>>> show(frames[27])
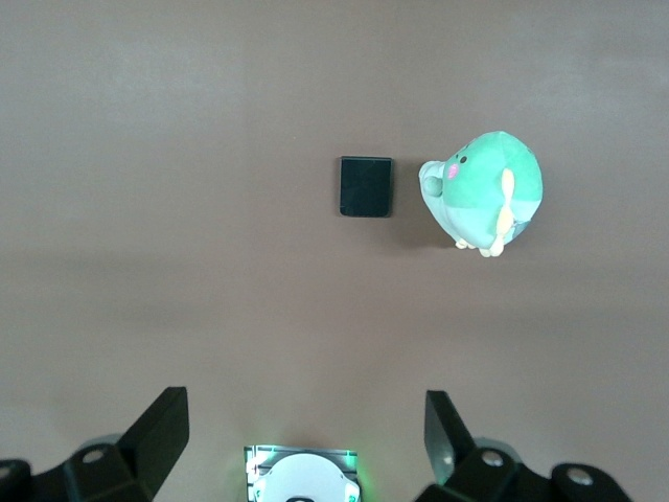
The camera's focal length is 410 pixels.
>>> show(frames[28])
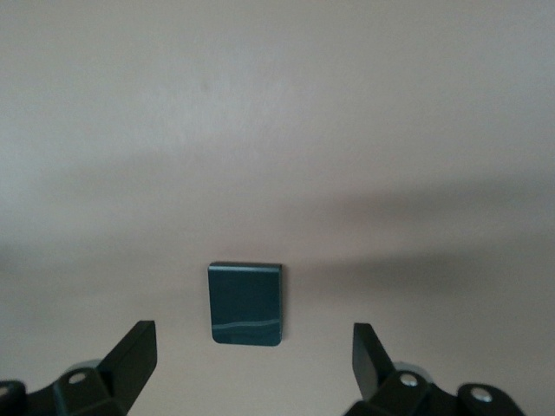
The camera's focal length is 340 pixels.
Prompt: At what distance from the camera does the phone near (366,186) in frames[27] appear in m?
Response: Roughly 0.581m

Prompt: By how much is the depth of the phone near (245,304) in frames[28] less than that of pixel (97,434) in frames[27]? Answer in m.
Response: 0.389m

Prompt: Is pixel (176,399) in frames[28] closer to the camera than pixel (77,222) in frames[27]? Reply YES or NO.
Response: YES

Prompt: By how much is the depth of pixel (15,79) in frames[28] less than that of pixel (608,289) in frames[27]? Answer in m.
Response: 0.277m

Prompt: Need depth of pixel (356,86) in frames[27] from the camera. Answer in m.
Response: Roughly 0.556m

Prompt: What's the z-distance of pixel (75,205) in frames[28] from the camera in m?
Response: Roughly 0.349m

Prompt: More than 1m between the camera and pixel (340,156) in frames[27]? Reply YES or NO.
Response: NO

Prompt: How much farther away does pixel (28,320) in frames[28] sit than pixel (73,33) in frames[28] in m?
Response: Roughly 0.065m

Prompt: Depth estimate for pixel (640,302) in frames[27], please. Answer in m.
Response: Roughly 0.613m

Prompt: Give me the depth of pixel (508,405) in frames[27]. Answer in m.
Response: Roughly 0.666m

